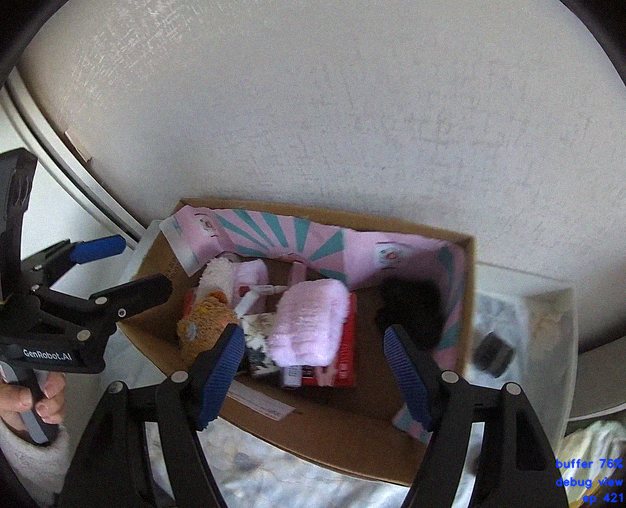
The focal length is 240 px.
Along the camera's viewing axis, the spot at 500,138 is 9.3 cm out.
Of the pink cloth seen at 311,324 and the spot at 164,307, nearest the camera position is the pink cloth seen at 311,324.
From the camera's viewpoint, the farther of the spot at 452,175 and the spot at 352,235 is the spot at 352,235.
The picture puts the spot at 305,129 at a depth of 14.3 cm.
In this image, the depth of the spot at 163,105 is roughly 14.3 cm.
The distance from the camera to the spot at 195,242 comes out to 27.4 cm.
